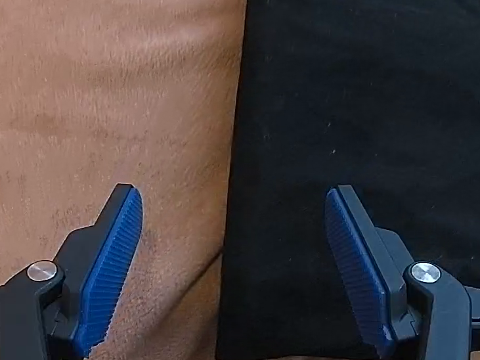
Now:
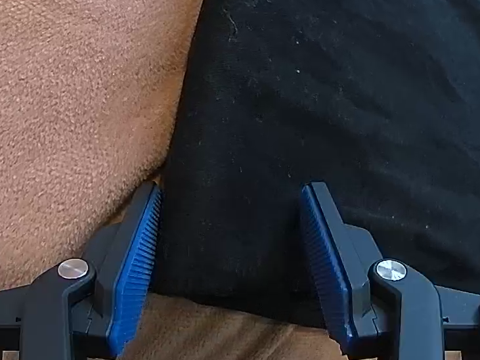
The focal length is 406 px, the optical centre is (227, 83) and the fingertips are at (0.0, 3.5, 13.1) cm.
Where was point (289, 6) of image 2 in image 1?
[321, 88]
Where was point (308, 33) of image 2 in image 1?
[341, 112]
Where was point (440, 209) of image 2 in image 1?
out of view
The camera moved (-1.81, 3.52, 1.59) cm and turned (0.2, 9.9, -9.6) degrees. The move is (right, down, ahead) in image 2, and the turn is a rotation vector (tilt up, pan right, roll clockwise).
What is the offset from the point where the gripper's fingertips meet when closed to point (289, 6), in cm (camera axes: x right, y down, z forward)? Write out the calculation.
Match in image 1: (321, 88)
Lens distortion: small
With the camera's turn undone = (321, 88) rotated by (-0.2, -9.9, 9.6) degrees = (247, 99)
Shift in y = 99 - 6 = 93 px
Pixels from centre = 99 - 83 = 16 px
Depth = (focal length * move down - pixels from centre * move ahead) / shift = (406 * 3.52 - 16 * 1.59) / 93 = (1429.12 - 25.44) / 93 = 1403.68 / 93 = 15.1 cm
Right of the camera = (x - centre x) * depth / focal length = (289 - 227) * 15.1 / 406 = 2.3 cm
Down from the camera = (y - centre y) * depth / focal length = (6 - 83) * 15.1 / 406 = -2.9 cm
From the fingertips = (right, down, depth) - fingertips = (2.3, -2.9, 15.1) - (0.0, 3.5, 13.1) = (2.3, -6.4, 2.0) cm
Is that point where the fingertips would close? no
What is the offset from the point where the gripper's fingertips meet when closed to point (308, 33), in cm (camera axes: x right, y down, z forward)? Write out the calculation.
Match in image 1: (341, 112)
Lens distortion: small
With the camera's turn undone = (341, 112) rotated by (-0.2, -9.9, 9.6) degrees = (262, 125)
Shift in y = 125 - 33 = 92 px
Pixels from centre = 125 - 83 = 42 px
Depth = (focal length * move down - pixels from centre * move ahead) / shift = (406 * 3.52 - 42 * 1.59) / 92 = (1429.12 - 66.78) / 92 = 1362.34 / 92 = 14.8 cm
Right of the camera = (x - centre x) * depth / focal length = (308 - 227) * 14.8 / 406 = 3.0 cm
Down from the camera = (y - centre y) * depth / focal length = (33 - 83) * 14.8 / 406 = -1.8 cm
From the fingertips = (right, down, depth) - fingertips = (3.0, -1.8, 14.8) - (0.0, 3.5, 13.1) = (3.0, -5.3, 1.7) cm
Is that point where the fingertips would close? no
